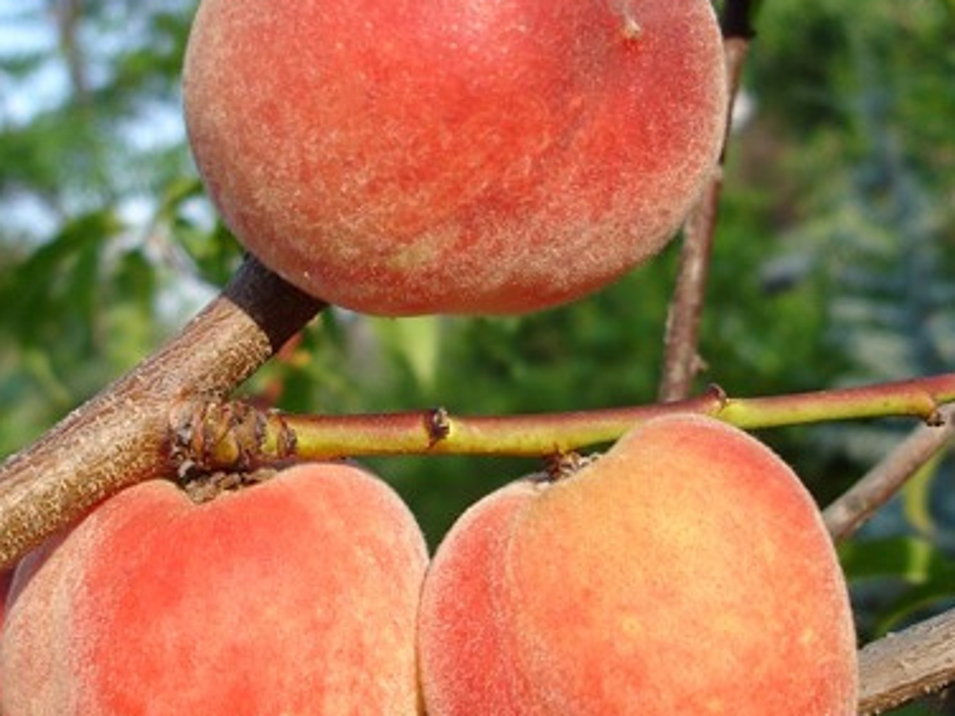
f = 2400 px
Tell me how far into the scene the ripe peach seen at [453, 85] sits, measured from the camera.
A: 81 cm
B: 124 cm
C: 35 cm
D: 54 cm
C
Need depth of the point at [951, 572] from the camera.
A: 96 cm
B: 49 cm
B
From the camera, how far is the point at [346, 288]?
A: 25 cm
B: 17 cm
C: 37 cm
C
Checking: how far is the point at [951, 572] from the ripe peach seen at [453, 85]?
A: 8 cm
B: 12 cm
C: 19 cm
C
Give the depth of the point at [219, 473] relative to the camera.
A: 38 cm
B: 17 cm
A
